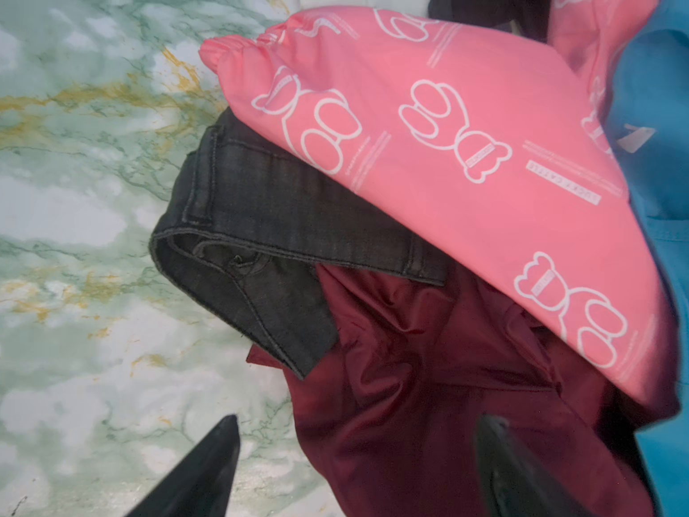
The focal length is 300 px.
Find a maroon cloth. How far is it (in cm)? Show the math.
Pixel: (438, 355)
Edge pixels: (292, 399), (614, 399)
Size in pixels = 614 − 292 = 322 px
True size ≈ 19.8 cm
Distance = focal length × true size / size in pixels = 300 × 19.8 / 322 = 18.4 cm
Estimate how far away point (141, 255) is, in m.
0.212
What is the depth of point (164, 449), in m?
0.213
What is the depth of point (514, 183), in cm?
17.3
